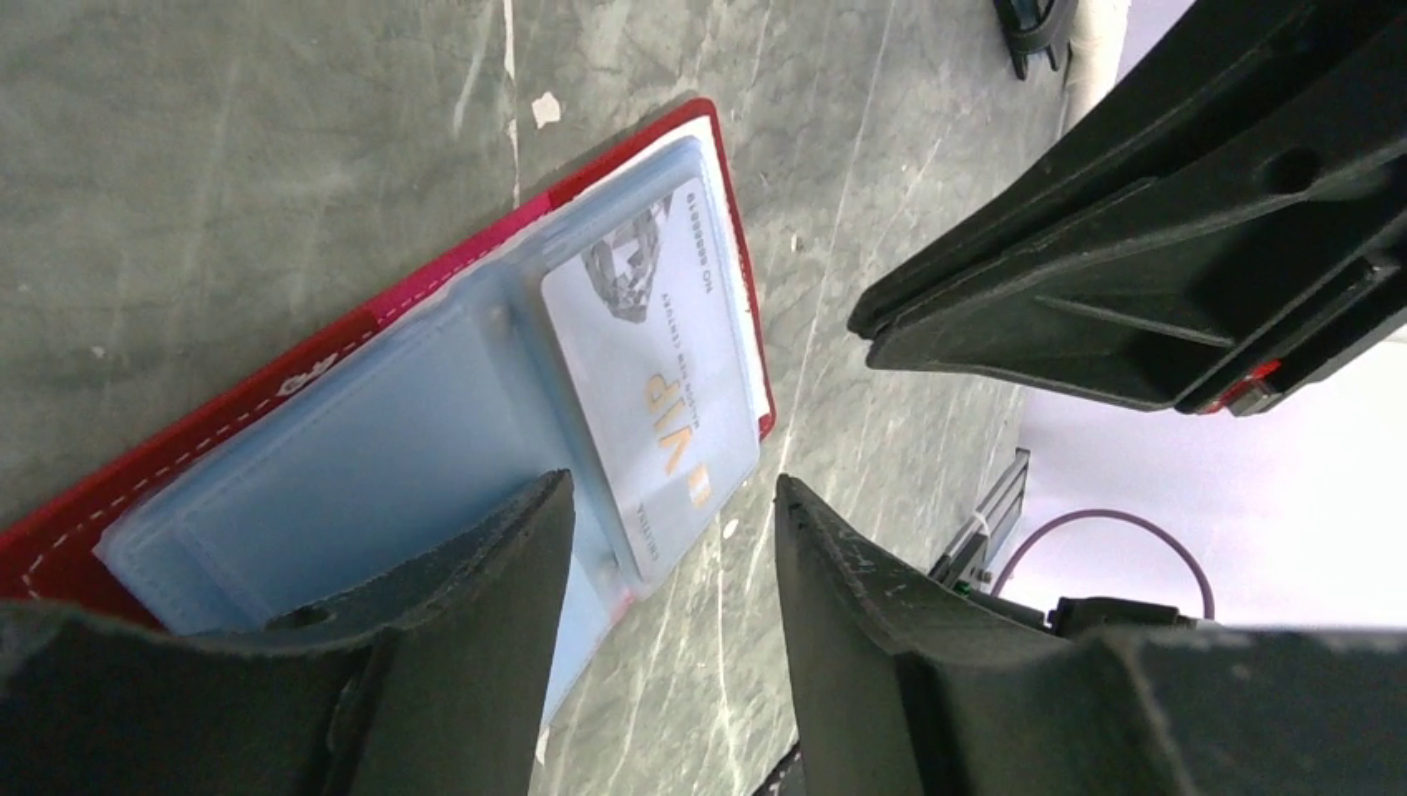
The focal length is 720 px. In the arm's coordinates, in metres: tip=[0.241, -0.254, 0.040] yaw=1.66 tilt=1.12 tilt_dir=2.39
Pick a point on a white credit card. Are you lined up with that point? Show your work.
White credit card: pixel (637, 299)
Going straight down, the gripper lands at: (606, 470)
Gap right in the image ~ 0.010 m
Gap up in the image ~ 0.036 m
Image right, in the arm's axes = (cos(yaw), sin(yaw)) = (cos(1.66), sin(1.66)) = (-0.089, 0.996)
Image up, in the arm's axes = (-sin(yaw), cos(yaw)) = (-0.996, -0.089)
Move = gap right * image right + gap up * image up = 0.010 * (-0.089, 0.996) + 0.036 * (-0.996, -0.089) = (-0.037, 0.007) m
New position = tip + move = (0.241, -0.254) + (-0.037, 0.007) = (0.204, -0.247) m
Length of the move = sqrt((-0.037)**2 + 0.007**2) = 0.038 m
Lined up (within 0.02 m)? 0.038 >= 0.02, so no
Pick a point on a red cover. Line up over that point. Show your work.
Red cover: pixel (50, 567)
Going straight down, the gripper lands at: (606, 470)
Gap right in the image ~ -0.092 m
Gap up in the image ~ 0.011 m (as if seen from straight overhead; perspective puts the point's pixel below the landing spot)
Image right, in the arm's axes = (cos(yaw), sin(yaw)) = (cos(1.66), sin(1.66)) = (-0.089, 0.996)
Image up, in the arm's axes = (-sin(yaw), cos(yaw)) = (-0.996, -0.089)
Move = gap right * image right + gap up * image up = -0.092 * (-0.089, 0.996) + 0.011 * (-0.996, -0.089) = (-0.003, -0.093) m
New position = tip + move = (0.241, -0.254) + (-0.003, -0.093) = (0.238, -0.347) m
Length of the move = sqrt((-0.003)**2 + (-0.093)**2) = 0.093 m
Lined up before moving (within 0.02 m)? 0.093 >= 0.02, so no
